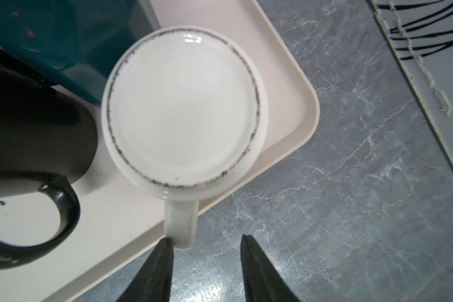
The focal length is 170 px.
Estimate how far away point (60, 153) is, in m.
0.121
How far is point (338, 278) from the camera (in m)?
0.152
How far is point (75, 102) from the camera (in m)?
0.145
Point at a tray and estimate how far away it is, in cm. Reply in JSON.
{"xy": [119, 229], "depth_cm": 15.5}
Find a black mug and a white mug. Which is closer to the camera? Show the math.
Black mug: at (30, 132), depth: about 9.9 cm
White mug: at (184, 98), depth: about 7.6 cm
Depths: 7.6 < 9.9
Answer: white mug
